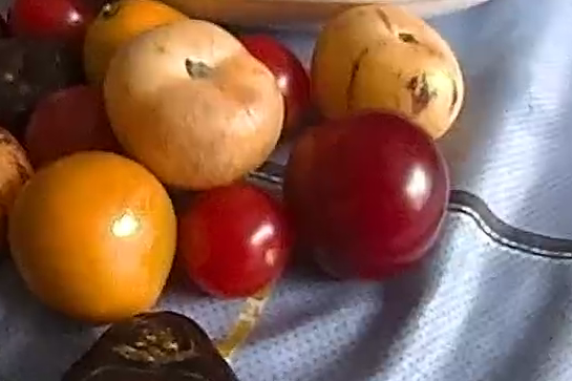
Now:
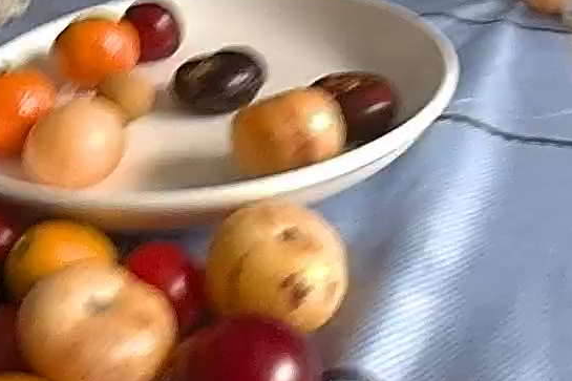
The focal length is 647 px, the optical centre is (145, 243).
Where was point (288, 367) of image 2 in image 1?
[419, 174]
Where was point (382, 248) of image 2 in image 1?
[485, 79]
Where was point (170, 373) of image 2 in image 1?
[279, 169]
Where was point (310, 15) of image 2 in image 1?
out of view
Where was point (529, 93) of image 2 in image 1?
out of view
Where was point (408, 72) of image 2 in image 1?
out of view
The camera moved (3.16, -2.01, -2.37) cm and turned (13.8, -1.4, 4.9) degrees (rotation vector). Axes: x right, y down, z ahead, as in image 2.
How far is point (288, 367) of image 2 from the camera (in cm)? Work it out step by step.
Same point in image 1: (419, 174)
Lens distortion: too large to triangulate
Depth by eye ≈ 15.9 cm
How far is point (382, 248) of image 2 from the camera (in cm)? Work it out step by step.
Same point in image 1: (485, 79)
Lens distortion: too large to triangulate
Depth by eye ≈ 22.8 cm
